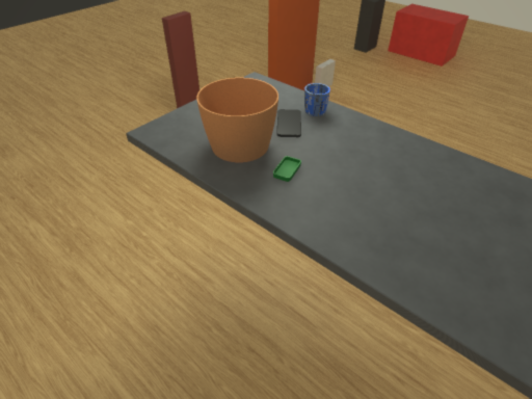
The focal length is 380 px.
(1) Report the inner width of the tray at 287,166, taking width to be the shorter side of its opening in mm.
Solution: about 42mm
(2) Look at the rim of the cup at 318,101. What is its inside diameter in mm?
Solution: about 67mm
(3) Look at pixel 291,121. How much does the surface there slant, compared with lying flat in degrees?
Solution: about 0 degrees
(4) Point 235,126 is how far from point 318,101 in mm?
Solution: about 339mm
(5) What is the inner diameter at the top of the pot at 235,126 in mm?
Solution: about 193mm
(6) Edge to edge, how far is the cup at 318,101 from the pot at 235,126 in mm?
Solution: about 157mm
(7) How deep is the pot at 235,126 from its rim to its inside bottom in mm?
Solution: about 140mm
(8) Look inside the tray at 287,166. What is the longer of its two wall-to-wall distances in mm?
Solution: about 77mm
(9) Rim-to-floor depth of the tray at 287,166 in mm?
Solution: about 10mm
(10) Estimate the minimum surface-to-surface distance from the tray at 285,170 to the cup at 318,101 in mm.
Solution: about 233mm
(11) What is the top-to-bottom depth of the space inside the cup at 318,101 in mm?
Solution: about 69mm
